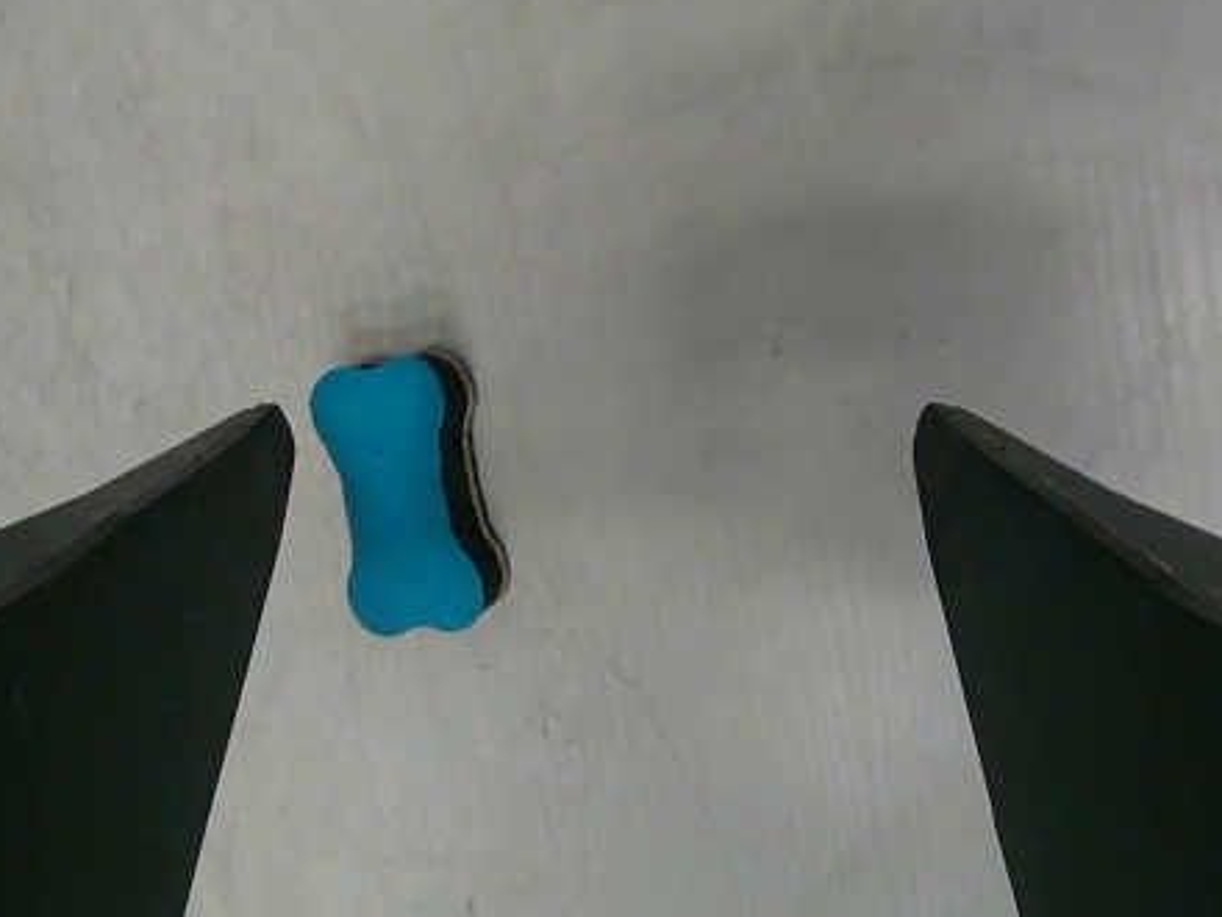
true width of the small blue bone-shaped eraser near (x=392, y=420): 0.033 metres
